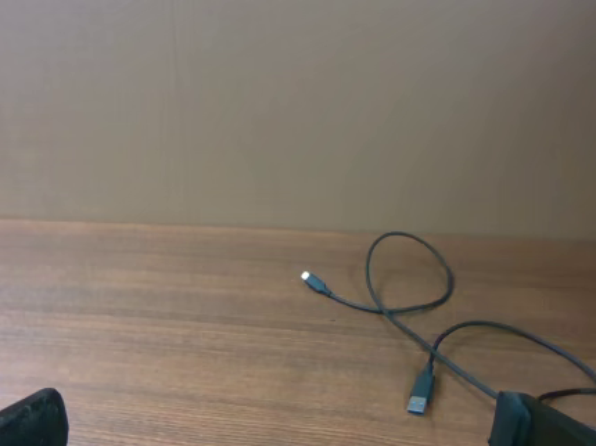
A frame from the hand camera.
1. which way to nudge the arm for the small plug seen at (422, 392), left or right
Tell me briefly.
Easy: right.
